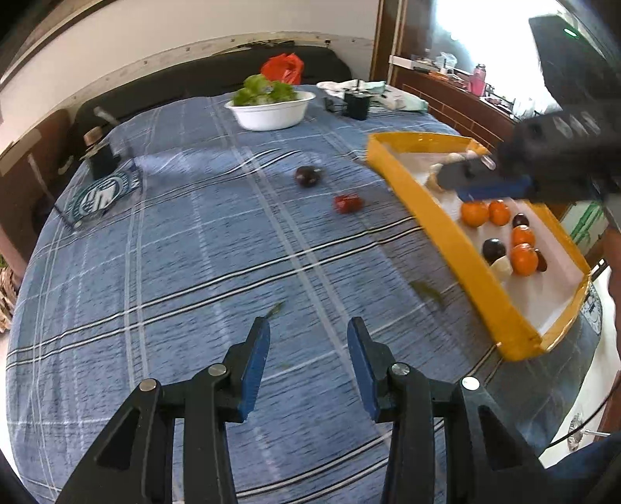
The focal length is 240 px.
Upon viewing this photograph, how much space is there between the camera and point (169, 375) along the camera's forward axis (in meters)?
0.131

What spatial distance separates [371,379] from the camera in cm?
7.3

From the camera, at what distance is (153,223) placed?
22.4cm

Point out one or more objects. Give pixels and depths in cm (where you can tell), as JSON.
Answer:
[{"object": "blue plaid cloth", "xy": [193, 271], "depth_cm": 18.9}, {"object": "round white-and-teal emblem", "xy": [100, 192]}]

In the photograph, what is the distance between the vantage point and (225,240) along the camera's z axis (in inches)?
8.37

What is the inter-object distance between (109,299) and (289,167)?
0.810 feet

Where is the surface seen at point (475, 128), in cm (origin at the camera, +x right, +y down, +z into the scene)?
(73.6, -56.3, 78.2)

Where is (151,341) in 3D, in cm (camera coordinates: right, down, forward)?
(-12.3, 6.8, 14.6)

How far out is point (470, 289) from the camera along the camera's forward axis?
0.178m

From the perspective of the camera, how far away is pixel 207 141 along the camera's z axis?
1.127 ft

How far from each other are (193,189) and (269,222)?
119 millimetres

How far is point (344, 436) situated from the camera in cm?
11.5

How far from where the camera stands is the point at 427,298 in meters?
0.181

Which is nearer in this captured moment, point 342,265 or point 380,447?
point 380,447

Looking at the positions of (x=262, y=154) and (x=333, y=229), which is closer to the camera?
(x=333, y=229)

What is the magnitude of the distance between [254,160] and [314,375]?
251 mm

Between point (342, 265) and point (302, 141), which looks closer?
point (342, 265)

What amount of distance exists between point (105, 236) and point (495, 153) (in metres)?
0.362
